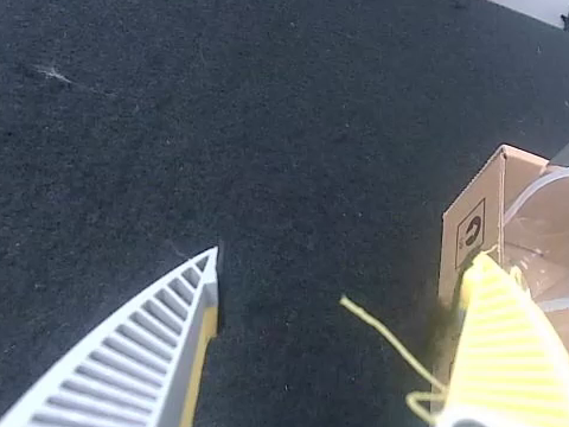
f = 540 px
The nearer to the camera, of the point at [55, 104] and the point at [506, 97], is the point at [55, 104].
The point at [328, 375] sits 19.8 centimetres from the camera.
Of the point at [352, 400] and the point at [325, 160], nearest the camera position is the point at [352, 400].
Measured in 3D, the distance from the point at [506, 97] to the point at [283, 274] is 18.5 centimetres.
